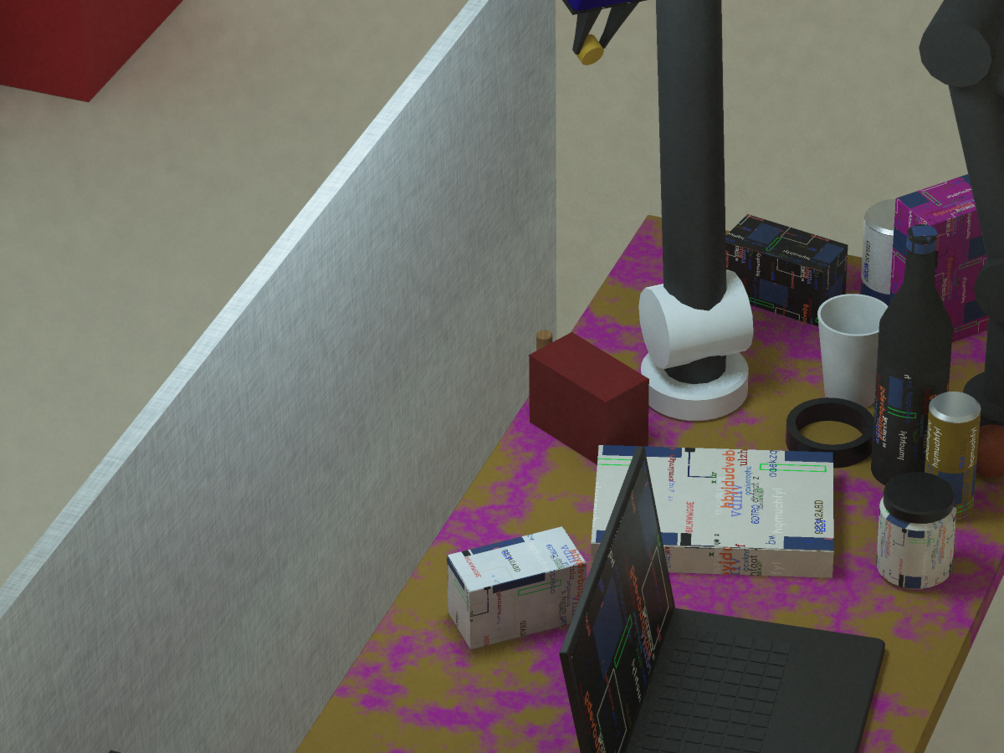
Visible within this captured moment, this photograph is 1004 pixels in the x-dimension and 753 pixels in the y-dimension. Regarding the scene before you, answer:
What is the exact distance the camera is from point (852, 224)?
218.65 inches

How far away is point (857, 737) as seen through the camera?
356.2cm

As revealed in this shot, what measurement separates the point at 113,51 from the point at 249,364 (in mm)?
2411

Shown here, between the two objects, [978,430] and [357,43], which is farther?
[357,43]

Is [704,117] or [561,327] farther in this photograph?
[561,327]

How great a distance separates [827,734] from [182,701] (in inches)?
24.66

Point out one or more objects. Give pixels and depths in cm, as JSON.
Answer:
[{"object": "book", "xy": [730, 508], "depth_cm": 382.3}, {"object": "ball", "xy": [991, 451], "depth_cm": 388.2}]

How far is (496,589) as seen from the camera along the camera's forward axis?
3.663 m

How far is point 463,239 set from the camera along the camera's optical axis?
13.471ft

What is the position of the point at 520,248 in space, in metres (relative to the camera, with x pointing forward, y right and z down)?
(4.309, 0.022, -0.149)

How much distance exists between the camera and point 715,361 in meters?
3.996

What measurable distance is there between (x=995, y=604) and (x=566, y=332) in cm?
83.6

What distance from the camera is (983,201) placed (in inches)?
150.78

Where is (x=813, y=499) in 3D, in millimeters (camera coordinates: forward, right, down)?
(3833, 323, 128)

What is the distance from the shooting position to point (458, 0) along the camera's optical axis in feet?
20.086

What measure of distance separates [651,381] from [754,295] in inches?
9.01

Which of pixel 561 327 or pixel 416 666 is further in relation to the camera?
pixel 561 327

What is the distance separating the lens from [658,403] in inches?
157.88
